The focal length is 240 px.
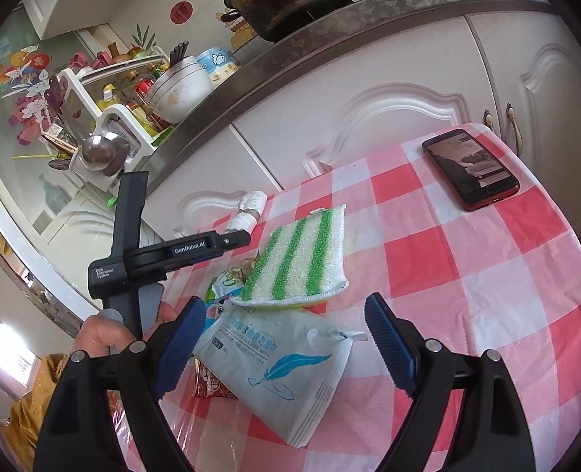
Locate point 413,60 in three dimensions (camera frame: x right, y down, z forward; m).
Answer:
(0.169, -0.237, 0.218)

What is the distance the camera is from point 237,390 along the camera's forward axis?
0.485ft

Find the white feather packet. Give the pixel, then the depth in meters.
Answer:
[288, 372], 0.139 meters

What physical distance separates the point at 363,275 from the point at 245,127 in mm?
289

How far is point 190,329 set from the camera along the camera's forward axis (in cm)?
9.3

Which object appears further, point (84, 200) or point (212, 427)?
point (84, 200)

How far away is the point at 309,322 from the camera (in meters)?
0.162

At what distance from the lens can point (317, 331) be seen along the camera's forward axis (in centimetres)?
15.3

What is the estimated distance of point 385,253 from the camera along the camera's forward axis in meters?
0.193

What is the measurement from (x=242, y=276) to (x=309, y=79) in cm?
27.5

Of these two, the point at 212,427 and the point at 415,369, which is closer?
the point at 415,369

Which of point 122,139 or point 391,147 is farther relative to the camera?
point 122,139

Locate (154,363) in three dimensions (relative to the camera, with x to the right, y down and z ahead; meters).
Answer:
(-0.047, 0.045, 0.063)

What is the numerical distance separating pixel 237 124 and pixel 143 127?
238mm

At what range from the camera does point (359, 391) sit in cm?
12.5

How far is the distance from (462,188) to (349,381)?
189 millimetres

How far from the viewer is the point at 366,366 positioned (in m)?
0.136

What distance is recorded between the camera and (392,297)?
0.161m
